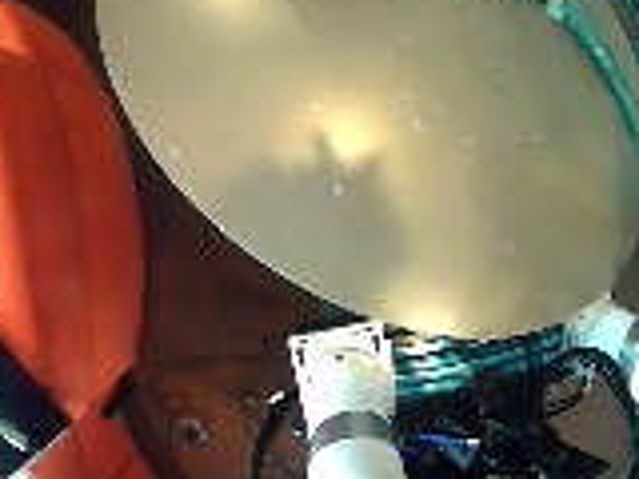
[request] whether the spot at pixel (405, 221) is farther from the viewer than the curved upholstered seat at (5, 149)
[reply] No
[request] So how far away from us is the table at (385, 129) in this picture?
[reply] ~0.310m
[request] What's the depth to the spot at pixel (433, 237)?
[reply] ~0.328m
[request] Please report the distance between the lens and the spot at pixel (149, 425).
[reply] ~1.090m
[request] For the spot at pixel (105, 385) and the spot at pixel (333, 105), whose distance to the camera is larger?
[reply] The spot at pixel (105, 385)
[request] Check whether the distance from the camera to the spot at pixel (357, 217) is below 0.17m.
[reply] No
